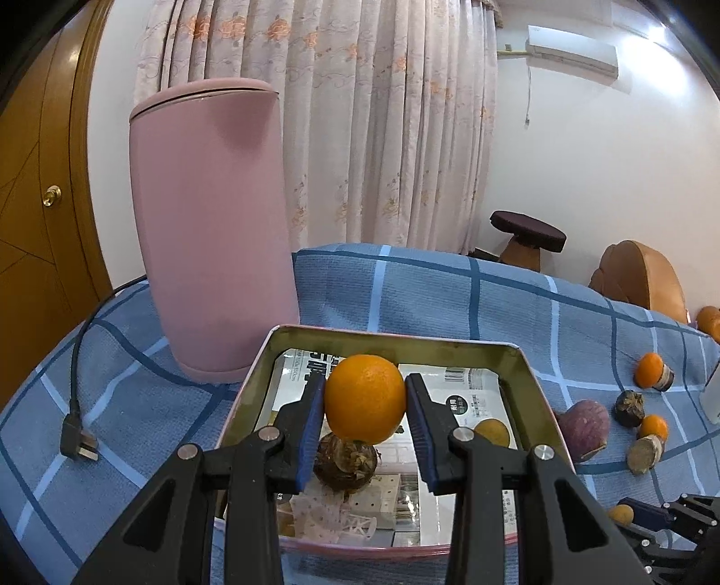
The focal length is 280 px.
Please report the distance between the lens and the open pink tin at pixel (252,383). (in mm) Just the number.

165

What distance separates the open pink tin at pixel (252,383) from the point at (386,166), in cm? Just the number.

123.3

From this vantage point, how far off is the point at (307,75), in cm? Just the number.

69.9

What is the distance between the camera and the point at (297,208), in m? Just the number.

0.973

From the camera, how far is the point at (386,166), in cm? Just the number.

115.6

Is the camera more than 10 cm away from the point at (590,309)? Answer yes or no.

yes

